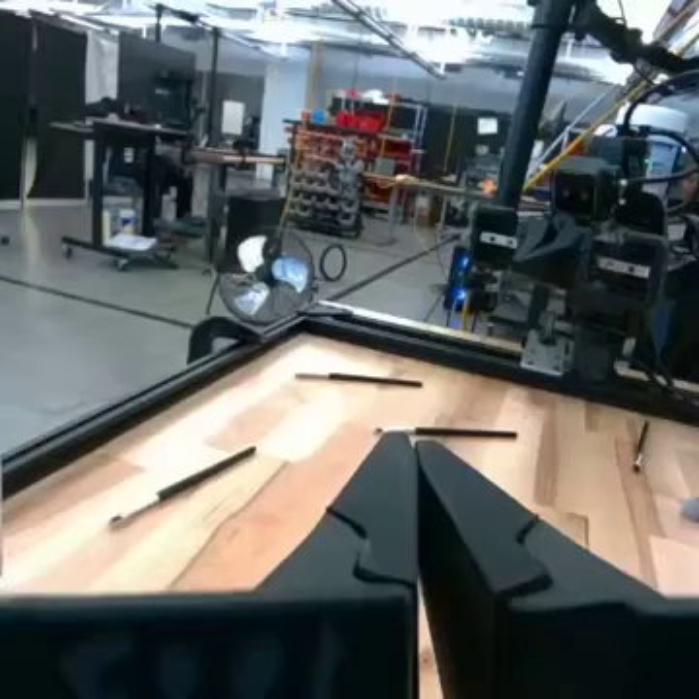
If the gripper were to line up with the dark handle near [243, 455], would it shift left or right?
Left
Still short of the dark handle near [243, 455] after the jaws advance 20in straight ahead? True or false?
False
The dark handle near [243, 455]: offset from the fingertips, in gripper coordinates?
3.4in to the left, then 5.6in down, then 10.2in forward
